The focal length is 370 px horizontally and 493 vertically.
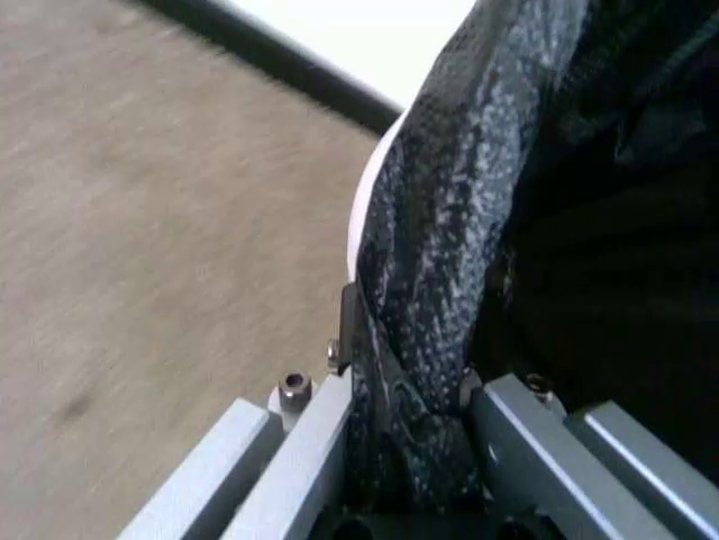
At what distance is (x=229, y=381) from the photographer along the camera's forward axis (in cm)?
36.8

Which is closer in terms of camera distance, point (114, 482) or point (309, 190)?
point (114, 482)

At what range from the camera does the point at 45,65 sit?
32.9 cm

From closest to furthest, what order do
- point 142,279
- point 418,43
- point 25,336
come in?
1. point 25,336
2. point 142,279
3. point 418,43

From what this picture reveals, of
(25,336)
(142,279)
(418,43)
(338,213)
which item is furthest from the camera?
(338,213)

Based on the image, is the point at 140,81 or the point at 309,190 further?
the point at 309,190

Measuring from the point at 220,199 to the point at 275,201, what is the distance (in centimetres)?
6.4

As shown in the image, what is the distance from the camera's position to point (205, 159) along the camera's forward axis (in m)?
0.396

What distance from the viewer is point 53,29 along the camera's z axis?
337 mm

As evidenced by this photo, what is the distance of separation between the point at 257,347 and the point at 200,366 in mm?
59

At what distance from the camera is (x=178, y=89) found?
393 millimetres

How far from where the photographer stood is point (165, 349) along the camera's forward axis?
1.120 ft

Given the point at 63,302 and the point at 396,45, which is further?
the point at 396,45

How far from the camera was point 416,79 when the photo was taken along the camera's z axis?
0.457 m

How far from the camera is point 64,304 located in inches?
12.03

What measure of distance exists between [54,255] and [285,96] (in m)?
0.282

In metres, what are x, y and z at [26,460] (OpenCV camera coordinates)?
(-0.253, 0.108, 0.274)

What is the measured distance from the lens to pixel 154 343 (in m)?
0.337

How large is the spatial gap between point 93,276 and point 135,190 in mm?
72

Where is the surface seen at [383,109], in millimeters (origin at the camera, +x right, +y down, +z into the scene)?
(36, -168, 502)

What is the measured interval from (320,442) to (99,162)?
370mm

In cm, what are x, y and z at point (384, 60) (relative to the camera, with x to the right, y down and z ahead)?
(3.2, -19.0, 43.3)

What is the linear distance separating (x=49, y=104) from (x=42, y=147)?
0.033 metres
